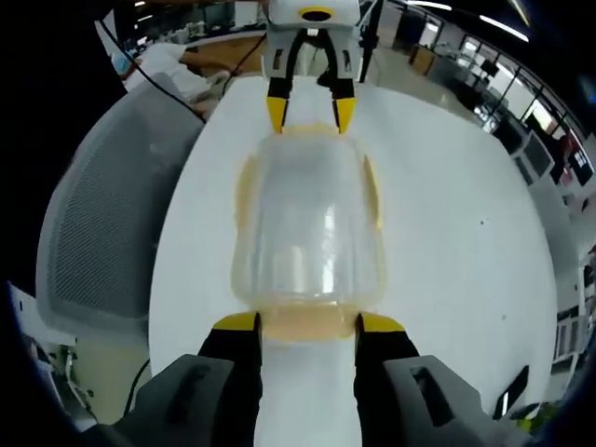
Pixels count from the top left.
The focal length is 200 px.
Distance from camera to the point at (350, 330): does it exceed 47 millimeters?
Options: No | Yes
Yes
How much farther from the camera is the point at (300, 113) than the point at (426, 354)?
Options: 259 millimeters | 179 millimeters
179 millimeters
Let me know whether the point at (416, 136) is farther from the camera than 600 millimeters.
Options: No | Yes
No
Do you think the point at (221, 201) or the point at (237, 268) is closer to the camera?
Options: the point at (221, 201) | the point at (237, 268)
the point at (237, 268)
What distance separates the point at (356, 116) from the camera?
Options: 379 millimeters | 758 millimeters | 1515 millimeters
379 millimeters
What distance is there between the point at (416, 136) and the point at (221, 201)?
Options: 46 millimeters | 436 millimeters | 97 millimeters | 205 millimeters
436 millimeters
